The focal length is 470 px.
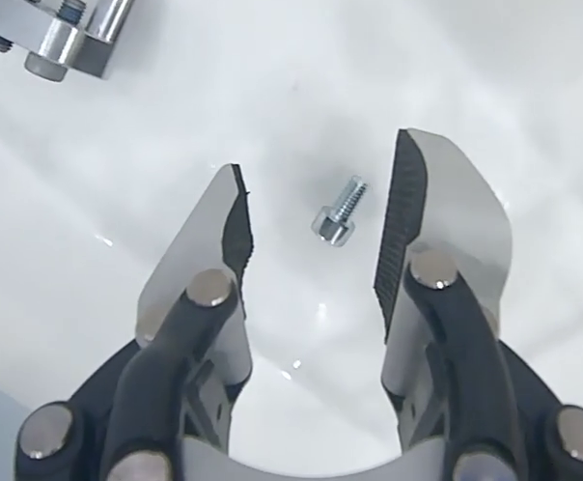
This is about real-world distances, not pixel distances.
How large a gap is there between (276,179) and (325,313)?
61 millimetres

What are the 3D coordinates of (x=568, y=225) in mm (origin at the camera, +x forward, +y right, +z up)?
(154, 95, 3)

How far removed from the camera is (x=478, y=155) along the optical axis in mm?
143

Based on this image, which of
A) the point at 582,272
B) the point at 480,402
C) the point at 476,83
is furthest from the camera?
the point at 582,272

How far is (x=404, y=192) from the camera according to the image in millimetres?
106

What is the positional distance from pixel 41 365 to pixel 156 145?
12.5 cm

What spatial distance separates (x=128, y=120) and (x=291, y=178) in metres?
0.056

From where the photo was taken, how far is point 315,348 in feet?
0.660

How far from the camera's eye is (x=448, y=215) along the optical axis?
95mm

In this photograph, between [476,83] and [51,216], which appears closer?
[476,83]

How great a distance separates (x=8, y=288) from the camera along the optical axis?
20.2 cm

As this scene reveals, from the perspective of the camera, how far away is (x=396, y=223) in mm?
107

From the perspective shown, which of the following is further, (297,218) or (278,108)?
(297,218)

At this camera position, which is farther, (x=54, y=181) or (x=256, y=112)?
(x=54, y=181)

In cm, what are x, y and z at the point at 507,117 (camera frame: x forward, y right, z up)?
(13.5, 6.6, 3.6)

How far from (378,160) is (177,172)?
69mm

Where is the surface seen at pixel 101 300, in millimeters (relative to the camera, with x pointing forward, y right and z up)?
(199, -75, -24)

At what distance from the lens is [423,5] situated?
0.119 metres

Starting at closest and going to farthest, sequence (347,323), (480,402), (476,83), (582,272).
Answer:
(480,402) < (476,83) < (582,272) < (347,323)

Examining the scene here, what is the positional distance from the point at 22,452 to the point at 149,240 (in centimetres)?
10.8

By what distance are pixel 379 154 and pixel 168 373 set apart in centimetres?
9.6

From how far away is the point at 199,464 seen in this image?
2.72 inches

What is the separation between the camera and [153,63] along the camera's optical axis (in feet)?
0.461
